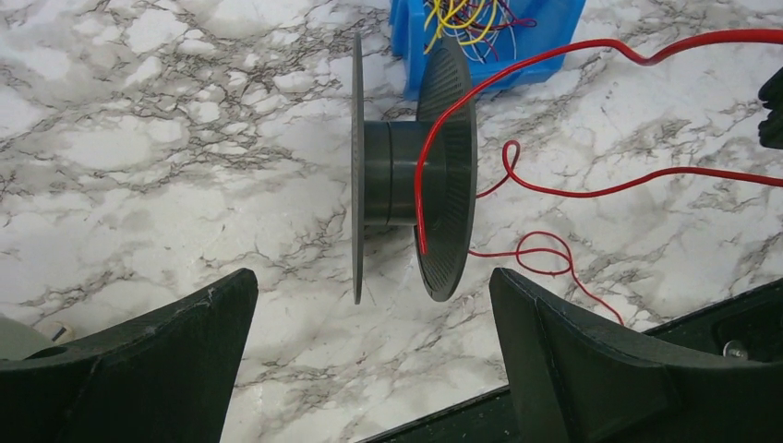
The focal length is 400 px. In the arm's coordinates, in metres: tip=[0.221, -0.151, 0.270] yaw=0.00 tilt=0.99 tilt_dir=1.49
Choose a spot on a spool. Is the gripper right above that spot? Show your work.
Spool: at (387, 142)
Where the gripper would land: (362, 274)
Gap right in the picture ~ 0.018 m
Gap up in the picture ~ 0.091 m
Picture right, in the arm's axes = (cos(yaw), sin(yaw)) = (cos(0.00), sin(0.00)) = (1.000, 0.000)
Picture up, in the arm's axes = (-sin(yaw), cos(yaw)) = (0.000, 1.000)
Move = gap right * picture right + gap up * picture up = 0.018 * (1.000, 0.000) + 0.091 * (0.000, 1.000) = (0.018, 0.091) m
Target = tip + move = (0.221, -0.151) + (0.018, 0.091) = (0.239, -0.060) m
Distance to move = sqrt(0.018**2 + 0.091**2) = 0.093 m
Lined up (within 0.02 m)? 0.093 >= 0.02, so no
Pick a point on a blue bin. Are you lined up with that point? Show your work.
Blue bin: at (412, 41)
Where the gripper would land: (362, 274)
Gap right in the picture ~ 0.044 m
Gap up in the picture ~ 0.192 m
Picture right, in the arm's axes = (cos(yaw), sin(yaw)) = (cos(0.00), sin(0.00)) = (1.000, 0.000)
Picture up, in the arm's axes = (-sin(yaw), cos(yaw)) = (0.000, 1.000)
Move = gap right * picture right + gap up * picture up = 0.044 * (1.000, 0.000) + 0.192 * (0.000, 1.000) = (0.044, 0.192) m
Target = tip + move = (0.221, -0.151) + (0.044, 0.192) = (0.265, 0.041) m
Distance to move = sqrt(0.044**2 + 0.192**2) = 0.197 m
Lined up (within 0.02 m)? 0.197 >= 0.02, so no
